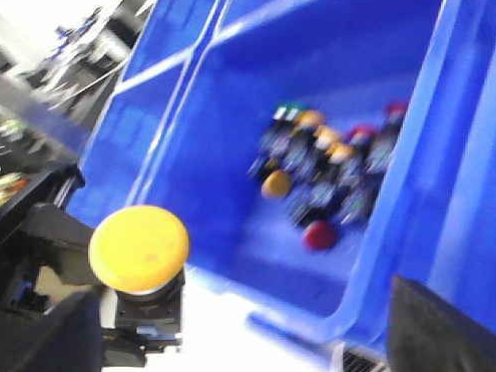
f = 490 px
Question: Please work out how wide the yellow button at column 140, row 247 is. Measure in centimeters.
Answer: ~3.7 cm

